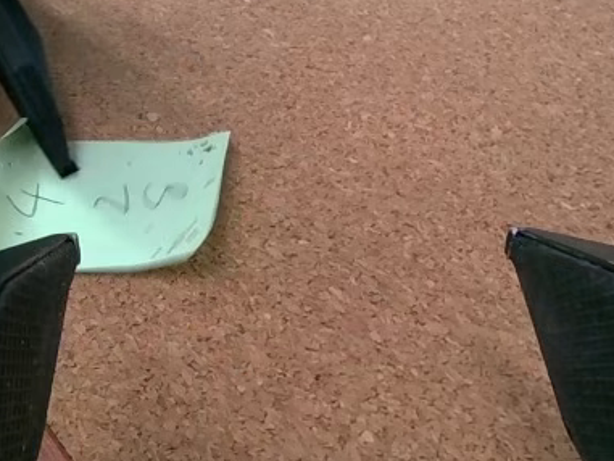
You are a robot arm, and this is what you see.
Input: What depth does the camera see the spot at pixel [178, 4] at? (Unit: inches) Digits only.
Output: 9.5
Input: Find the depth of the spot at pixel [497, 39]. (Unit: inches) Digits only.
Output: 9.0
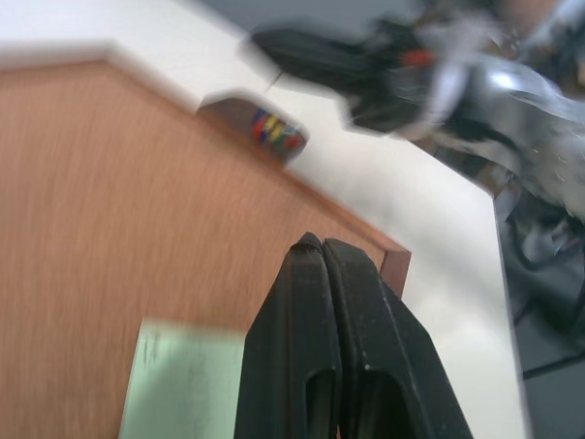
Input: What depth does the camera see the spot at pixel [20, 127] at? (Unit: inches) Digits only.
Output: 7.1
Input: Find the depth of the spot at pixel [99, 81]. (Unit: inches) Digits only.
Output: 9.6
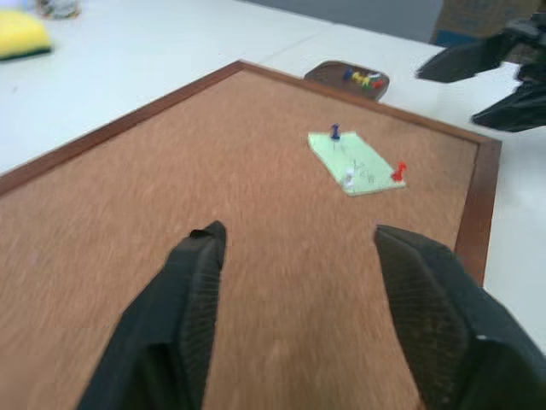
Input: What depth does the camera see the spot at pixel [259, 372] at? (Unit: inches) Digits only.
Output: 5.6
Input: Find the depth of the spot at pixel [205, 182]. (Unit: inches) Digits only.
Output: 9.0
